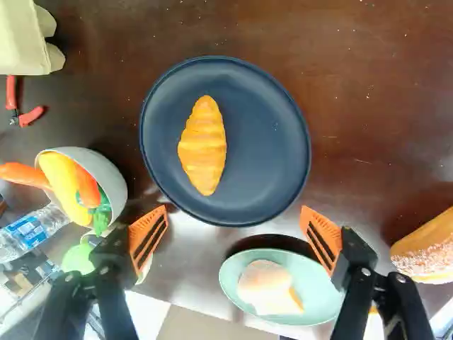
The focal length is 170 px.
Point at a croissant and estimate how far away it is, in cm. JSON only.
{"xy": [202, 145], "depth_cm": 21.1}
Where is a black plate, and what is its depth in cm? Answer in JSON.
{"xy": [267, 139], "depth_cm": 22.5}
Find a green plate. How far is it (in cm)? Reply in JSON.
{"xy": [321, 300], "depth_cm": 33.8}
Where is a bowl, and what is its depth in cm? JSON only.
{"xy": [102, 170], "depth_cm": 27.6}
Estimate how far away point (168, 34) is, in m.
0.202
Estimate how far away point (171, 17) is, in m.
0.193
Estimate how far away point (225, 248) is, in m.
0.353
